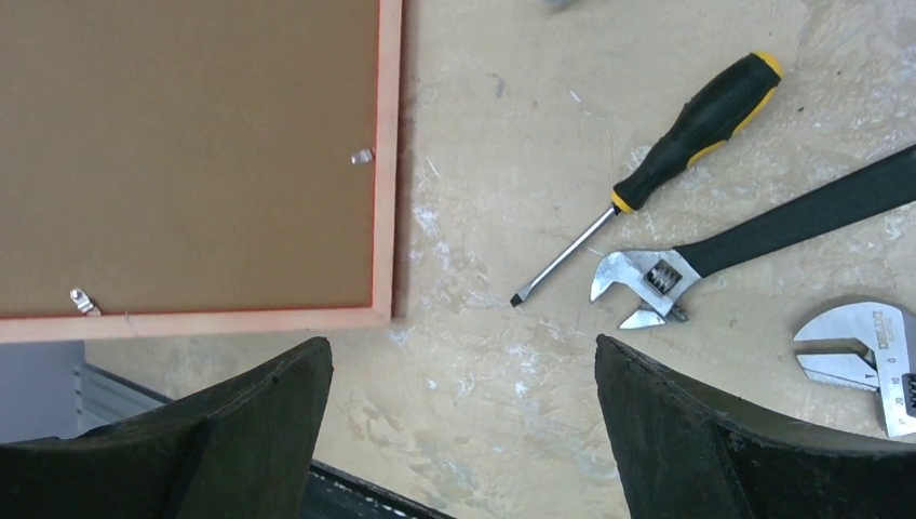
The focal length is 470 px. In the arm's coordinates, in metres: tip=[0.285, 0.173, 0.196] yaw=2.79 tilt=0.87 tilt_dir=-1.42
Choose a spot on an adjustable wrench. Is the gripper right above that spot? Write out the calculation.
Adjustable wrench: at (659, 273)
Where the gripper would land: (595, 290)
Gap right in the picture ~ 0.037 m
Gap up in the picture ~ 0.012 m
Picture right, in the arm's axes = (cos(yaw), sin(yaw)) = (cos(2.79), sin(2.79)) = (-0.939, 0.344)
Picture up, in the arm's axes = (-sin(yaw), cos(yaw)) = (-0.344, -0.939)
Move = gap right * picture right + gap up * picture up = 0.037 * (-0.939, 0.344) + 0.012 * (-0.344, -0.939) = (-0.039, 0.001) m
Goal = tip + move = (0.285, 0.173) + (-0.039, 0.001) = (0.246, 0.174) m
Distance to move = sqrt((-0.039)**2 + 0.001**2) = 0.039 m
Lined up (within 0.02 m)? 0.039 >= 0.02, so no
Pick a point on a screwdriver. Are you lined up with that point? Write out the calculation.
Screwdriver: at (719, 110)
Where the gripper would land: (595, 290)
Gap right in the picture ~ 0.066 m
Gap up in the picture ~ 0.098 m
Picture right, in the arm's axes = (cos(yaw), sin(yaw)) = (cos(2.79), sin(2.79)) = (-0.939, 0.344)
Picture up, in the arm's axes = (-sin(yaw), cos(yaw)) = (-0.344, -0.939)
Move = gap right * picture right + gap up * picture up = 0.066 * (-0.939, 0.344) + 0.098 * (-0.344, -0.939) = (-0.096, -0.069) m
Goal = tip + move = (0.285, 0.173) + (-0.096, -0.069) = (0.189, 0.104) m
Distance to move = sqrt((-0.096)**2 + (-0.069)**2) = 0.118 m
Lined up (within 0.02 m)? 0.118 >= 0.02, so no
